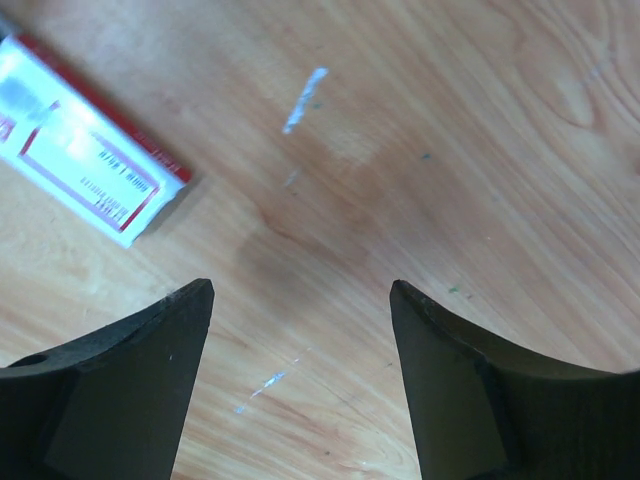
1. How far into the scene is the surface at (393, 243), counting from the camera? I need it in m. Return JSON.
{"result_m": 0.17}
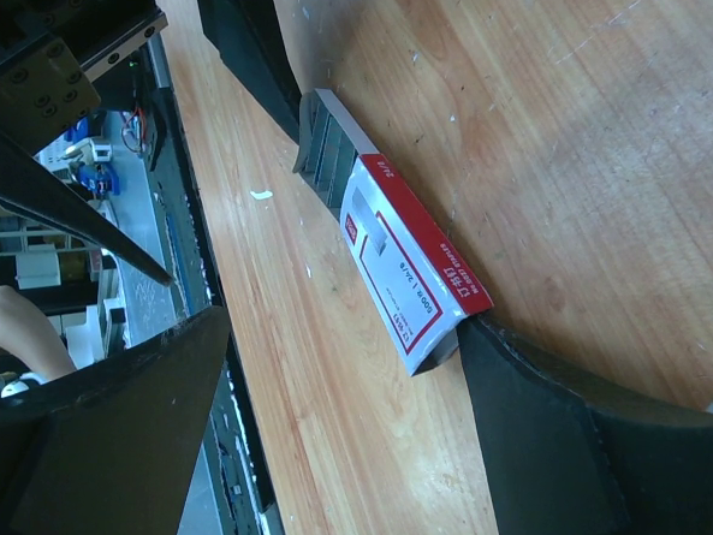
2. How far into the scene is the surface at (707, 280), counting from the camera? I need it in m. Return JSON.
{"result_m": 0.09}
